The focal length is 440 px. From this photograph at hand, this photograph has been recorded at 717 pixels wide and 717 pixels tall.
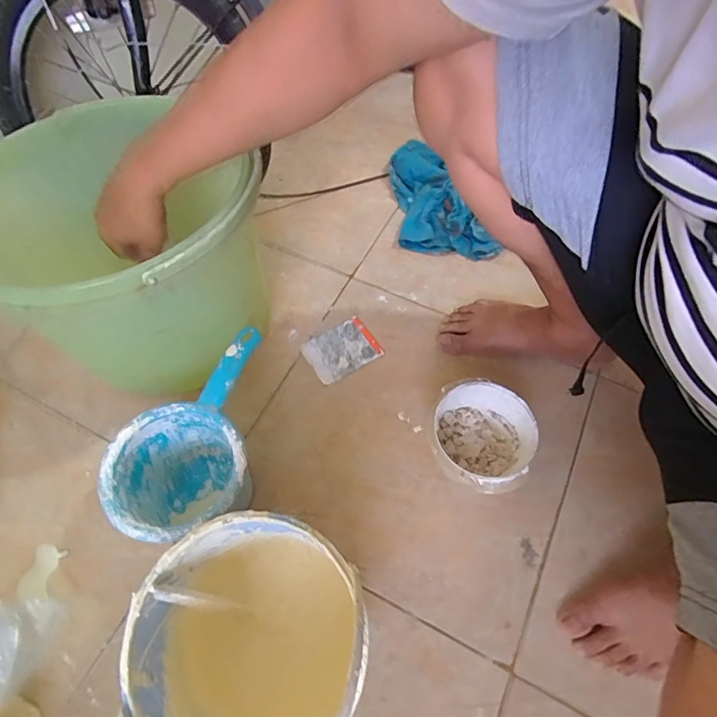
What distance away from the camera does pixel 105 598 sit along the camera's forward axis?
48.0 cm

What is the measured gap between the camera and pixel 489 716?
1.438 feet

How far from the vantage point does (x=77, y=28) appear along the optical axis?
1.895 feet

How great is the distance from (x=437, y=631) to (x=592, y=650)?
0.163 m

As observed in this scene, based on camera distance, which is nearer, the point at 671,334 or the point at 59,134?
the point at 671,334

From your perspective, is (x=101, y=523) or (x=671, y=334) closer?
(x=671, y=334)

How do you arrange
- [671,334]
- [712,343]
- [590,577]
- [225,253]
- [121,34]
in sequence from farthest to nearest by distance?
[121,34]
[590,577]
[225,253]
[671,334]
[712,343]

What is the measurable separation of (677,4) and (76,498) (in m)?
0.703

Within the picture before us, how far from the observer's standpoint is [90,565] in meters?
0.503

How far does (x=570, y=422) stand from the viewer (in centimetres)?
59.8

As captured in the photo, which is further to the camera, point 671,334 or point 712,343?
point 671,334

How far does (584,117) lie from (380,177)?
546mm

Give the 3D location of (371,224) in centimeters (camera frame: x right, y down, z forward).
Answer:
(2.2, -23.6, 78.5)

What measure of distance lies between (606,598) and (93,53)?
900 mm

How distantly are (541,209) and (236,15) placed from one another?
0.517 metres

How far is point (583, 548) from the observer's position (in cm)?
52.3

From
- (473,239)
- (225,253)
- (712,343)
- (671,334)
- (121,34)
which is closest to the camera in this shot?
(712,343)

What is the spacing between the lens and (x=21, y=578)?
49.9 cm

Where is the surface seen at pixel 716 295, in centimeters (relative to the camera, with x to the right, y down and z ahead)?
(22.0, -3.9, 27.4)

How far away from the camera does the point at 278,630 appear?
0.451m

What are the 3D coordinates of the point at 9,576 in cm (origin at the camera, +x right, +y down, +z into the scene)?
(-41.0, 25.5, 49.7)

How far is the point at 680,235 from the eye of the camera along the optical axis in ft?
0.978

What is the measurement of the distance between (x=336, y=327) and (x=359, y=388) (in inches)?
4.31
